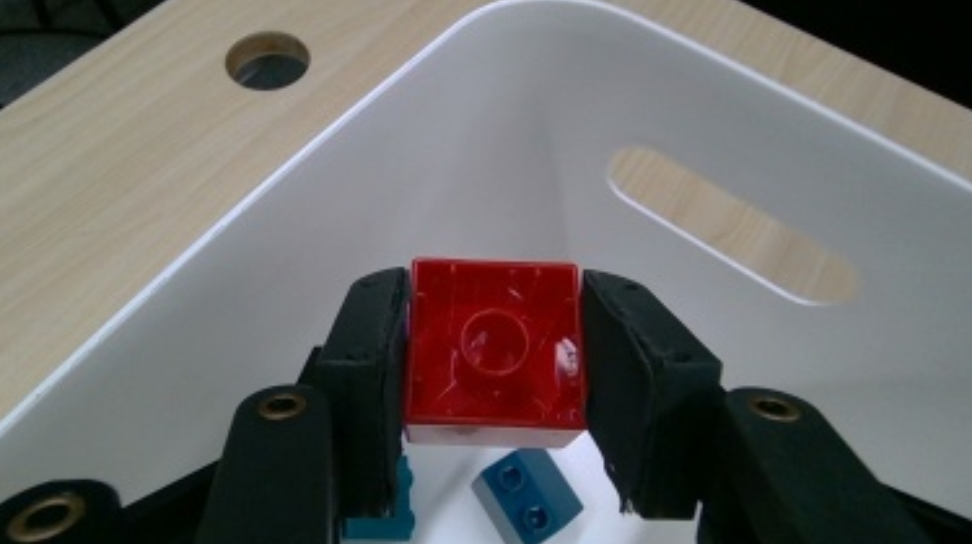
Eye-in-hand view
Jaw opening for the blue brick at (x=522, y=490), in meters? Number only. 0.030
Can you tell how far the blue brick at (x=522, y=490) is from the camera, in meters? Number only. 0.206
